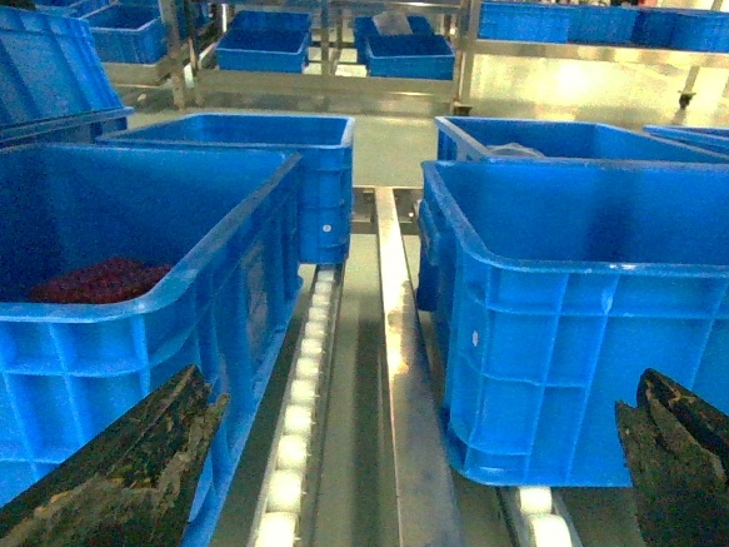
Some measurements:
Which is nearest the camera out of the spot at (x=90, y=203) and the spot at (x=35, y=26)?

spot at (x=90, y=203)

Q: distance between the spot at (x=632, y=145) and the spot at (x=673, y=465) in m?

0.931

i need the depth for the spot at (x=632, y=145)
Give it in m.

0.873

What's the range from the camera to the spot at (x=664, y=511) in m?

0.085

quick q: the spot at (x=673, y=465) farther from cam than the spot at (x=254, y=217)?

No.

Taking 0.5 metres as the threshold, is the spot at (x=239, y=232) beyond it from the camera?

No.

